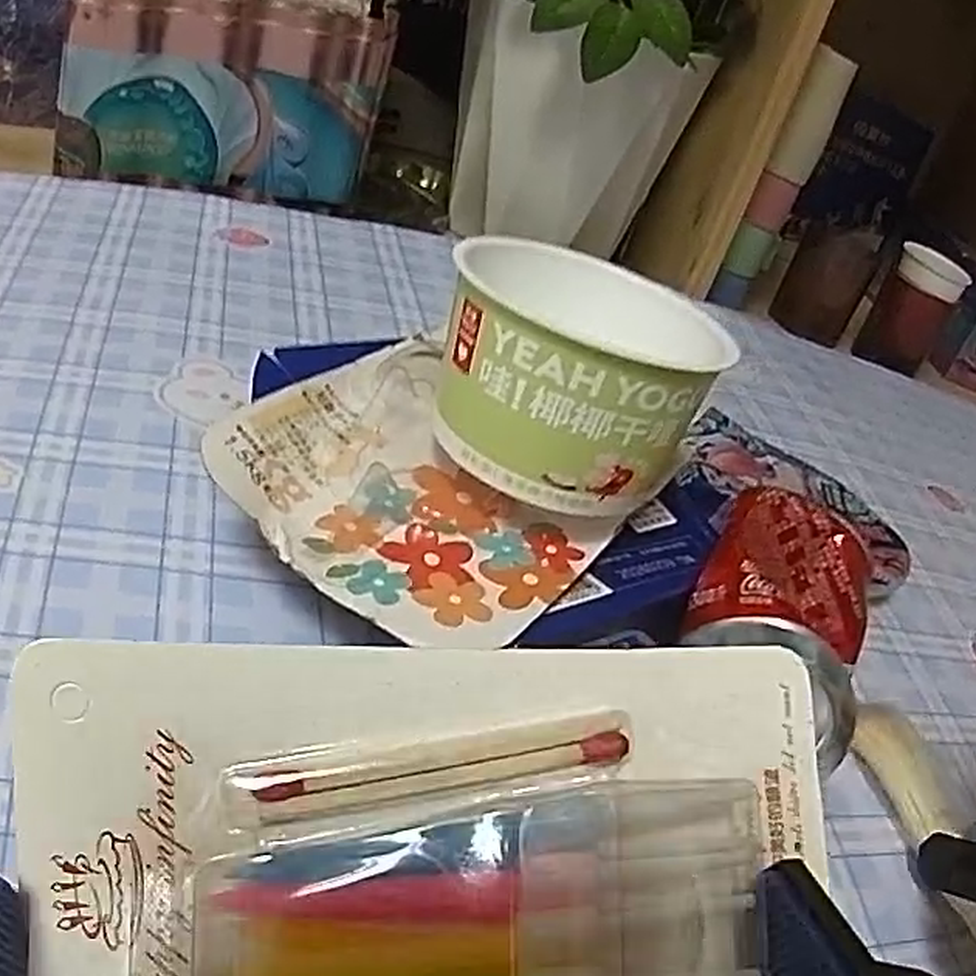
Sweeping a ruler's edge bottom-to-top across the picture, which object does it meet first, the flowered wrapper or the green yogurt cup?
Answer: the flowered wrapper
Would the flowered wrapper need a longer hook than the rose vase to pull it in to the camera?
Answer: no
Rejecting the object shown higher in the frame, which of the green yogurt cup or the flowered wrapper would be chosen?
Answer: the flowered wrapper
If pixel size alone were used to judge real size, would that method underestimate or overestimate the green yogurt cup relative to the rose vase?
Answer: overestimate
